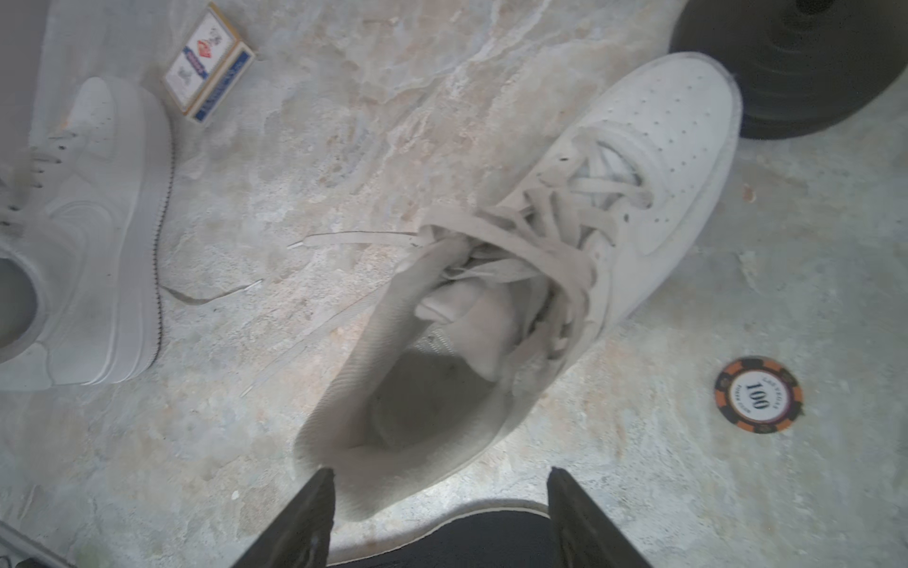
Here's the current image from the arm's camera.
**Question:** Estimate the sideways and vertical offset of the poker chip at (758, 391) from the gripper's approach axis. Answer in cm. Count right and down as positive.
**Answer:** 18.5, 3.9

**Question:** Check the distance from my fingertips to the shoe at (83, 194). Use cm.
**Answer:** 38.2

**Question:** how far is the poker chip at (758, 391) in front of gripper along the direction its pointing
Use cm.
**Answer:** 8.3

